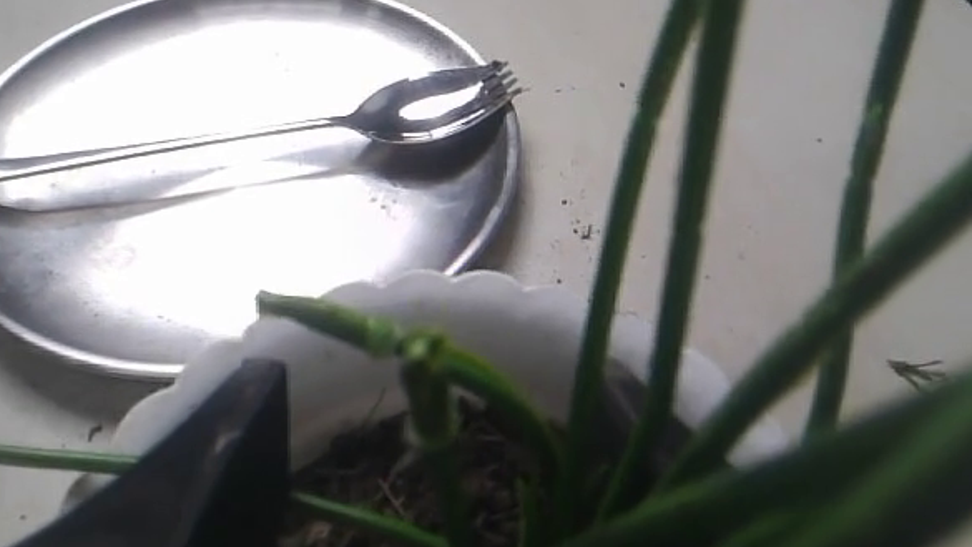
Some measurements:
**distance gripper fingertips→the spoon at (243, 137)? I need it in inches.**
9.0

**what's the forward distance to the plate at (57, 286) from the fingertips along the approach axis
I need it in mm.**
146

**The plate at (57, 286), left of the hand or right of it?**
left

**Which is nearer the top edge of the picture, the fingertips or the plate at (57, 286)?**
the plate at (57, 286)

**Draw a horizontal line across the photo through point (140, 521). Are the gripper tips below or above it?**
above

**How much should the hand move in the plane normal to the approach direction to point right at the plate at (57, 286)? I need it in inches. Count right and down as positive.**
-4.9, 1.9

